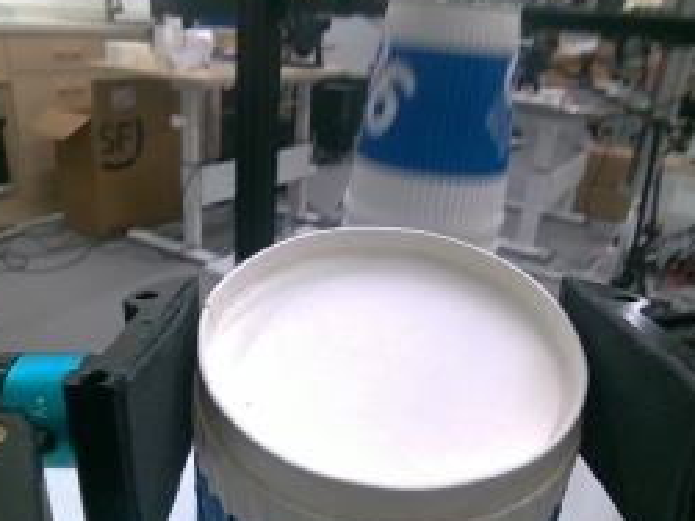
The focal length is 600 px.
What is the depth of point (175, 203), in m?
2.83
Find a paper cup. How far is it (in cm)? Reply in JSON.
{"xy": [391, 358], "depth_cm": 9.3}
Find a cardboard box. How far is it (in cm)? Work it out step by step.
Location: (117, 139)
Opposite edges: (102, 81), (114, 233)
Span in the image = sqrt((114 - 102)^2 + (233 - 81)^2) = 152 px
Physical span: about 62.6 cm
Depth = focal length * physical span / span in the image = 600 * 62.6 / 152 = 247.1 cm
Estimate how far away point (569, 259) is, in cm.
284.3
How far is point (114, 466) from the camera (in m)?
0.07
